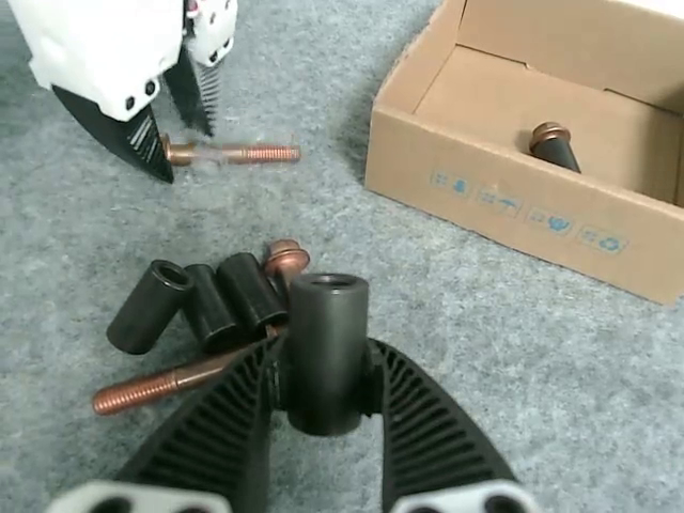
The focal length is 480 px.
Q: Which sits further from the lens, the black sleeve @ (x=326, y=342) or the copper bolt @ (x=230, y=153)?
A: the copper bolt
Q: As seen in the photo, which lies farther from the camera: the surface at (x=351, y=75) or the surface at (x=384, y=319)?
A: the surface at (x=351, y=75)
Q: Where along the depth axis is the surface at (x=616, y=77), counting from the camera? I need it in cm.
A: 29.0 cm
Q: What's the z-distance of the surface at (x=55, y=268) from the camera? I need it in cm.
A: 20.5 cm
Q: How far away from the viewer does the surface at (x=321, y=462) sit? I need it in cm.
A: 16.8 cm
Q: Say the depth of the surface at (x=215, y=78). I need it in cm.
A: 22.7 cm
